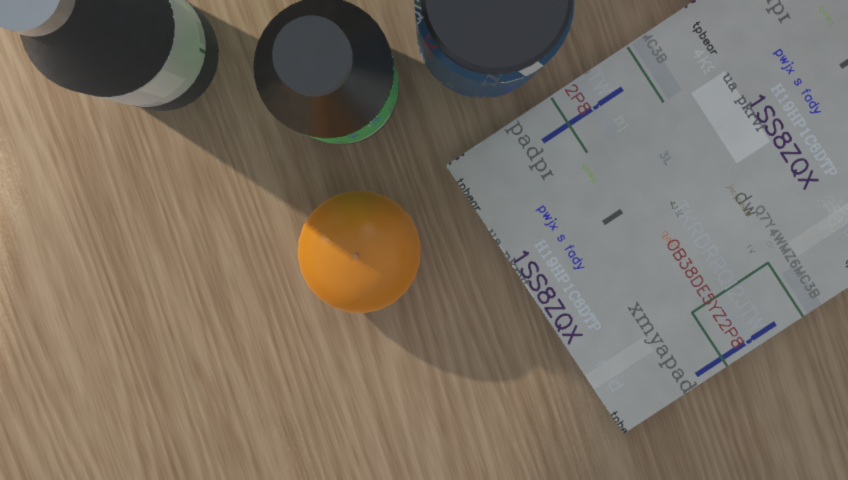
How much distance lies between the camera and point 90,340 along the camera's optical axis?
2.179 feet

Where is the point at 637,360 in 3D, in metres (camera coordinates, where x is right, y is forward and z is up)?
(0.111, 0.654, -0.063)

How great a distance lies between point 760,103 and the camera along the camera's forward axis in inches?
25.49

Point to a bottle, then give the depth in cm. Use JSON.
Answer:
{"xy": [327, 71], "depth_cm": 48.1}

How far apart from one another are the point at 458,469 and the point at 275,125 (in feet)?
0.674

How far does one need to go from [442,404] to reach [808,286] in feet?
0.656

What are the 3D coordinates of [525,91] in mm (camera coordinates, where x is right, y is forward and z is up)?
(53, 657, 78)

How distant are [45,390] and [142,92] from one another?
0.197 metres

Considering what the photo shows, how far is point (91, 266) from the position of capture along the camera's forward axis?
662 mm

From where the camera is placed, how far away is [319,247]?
1.999ft

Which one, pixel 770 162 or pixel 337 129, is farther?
pixel 770 162

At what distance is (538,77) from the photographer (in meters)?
0.657

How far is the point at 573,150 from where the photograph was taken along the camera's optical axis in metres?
0.649

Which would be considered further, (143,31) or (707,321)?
(707,321)

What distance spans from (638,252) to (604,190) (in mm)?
37

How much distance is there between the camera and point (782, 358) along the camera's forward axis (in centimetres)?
66.4

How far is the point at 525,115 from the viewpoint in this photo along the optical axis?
64.8 cm
